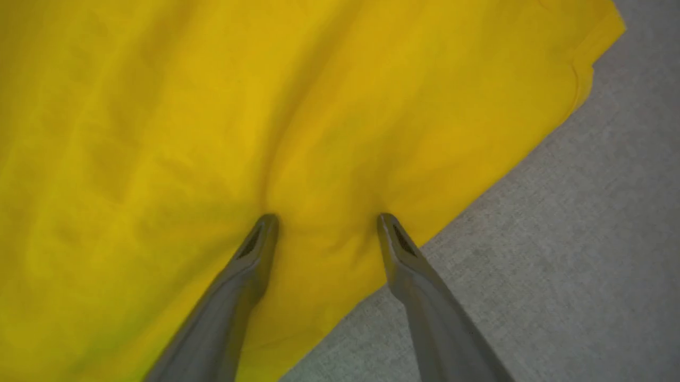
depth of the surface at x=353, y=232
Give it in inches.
4.1in.
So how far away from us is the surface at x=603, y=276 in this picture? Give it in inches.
4.2in.
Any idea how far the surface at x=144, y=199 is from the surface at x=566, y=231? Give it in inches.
7.0in.
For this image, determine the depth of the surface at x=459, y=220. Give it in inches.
4.3in.
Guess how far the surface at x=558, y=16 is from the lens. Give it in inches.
4.6in.
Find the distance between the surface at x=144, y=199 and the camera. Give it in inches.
4.1in.
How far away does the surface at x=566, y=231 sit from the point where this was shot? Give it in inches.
4.4in.
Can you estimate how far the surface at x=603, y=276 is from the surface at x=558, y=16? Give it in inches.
4.7in.
